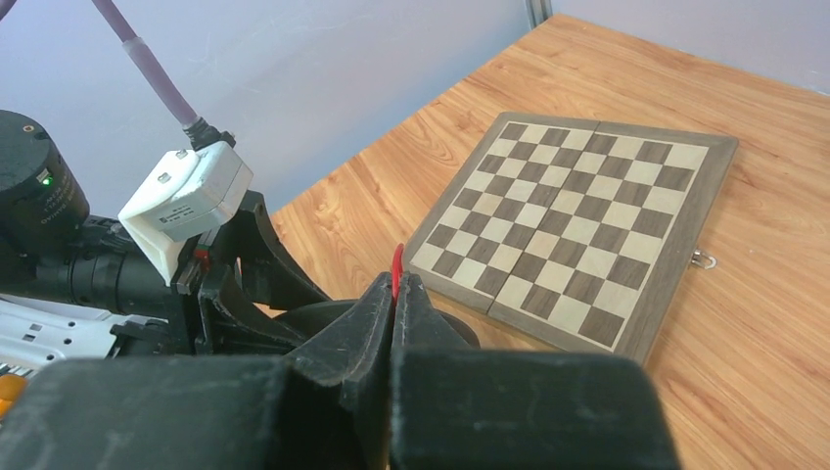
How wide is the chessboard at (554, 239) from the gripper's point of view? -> 286 millimetres
